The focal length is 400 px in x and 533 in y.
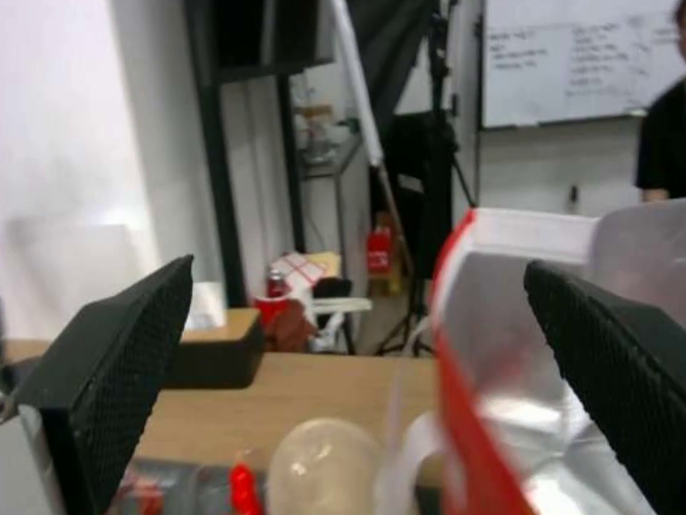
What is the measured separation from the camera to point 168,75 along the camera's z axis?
83.0 cm

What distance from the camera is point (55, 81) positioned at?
0.726 metres

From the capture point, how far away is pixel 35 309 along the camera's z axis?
905 mm

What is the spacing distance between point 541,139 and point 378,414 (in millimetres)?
2360

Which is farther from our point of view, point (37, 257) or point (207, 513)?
point (37, 257)

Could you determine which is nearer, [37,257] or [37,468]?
[37,468]

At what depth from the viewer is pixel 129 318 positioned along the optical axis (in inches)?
3.33

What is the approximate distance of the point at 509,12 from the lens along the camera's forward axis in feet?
7.202

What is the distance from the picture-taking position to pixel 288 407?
0.672m

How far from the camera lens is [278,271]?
132.7cm

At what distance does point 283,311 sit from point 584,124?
207.0cm

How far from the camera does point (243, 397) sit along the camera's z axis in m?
0.701

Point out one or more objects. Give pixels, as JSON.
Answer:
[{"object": "takeout bag", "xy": [495, 349]}]

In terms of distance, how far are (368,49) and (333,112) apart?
1.466 meters

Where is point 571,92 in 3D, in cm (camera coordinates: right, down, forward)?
(126.2, -68.4, 225.9)

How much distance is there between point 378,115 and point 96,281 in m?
0.829

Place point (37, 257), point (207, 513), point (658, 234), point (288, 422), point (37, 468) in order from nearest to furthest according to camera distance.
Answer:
point (37, 468) → point (658, 234) → point (207, 513) → point (288, 422) → point (37, 257)

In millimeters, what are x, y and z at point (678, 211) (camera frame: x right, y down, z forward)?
(290, -30, 359)
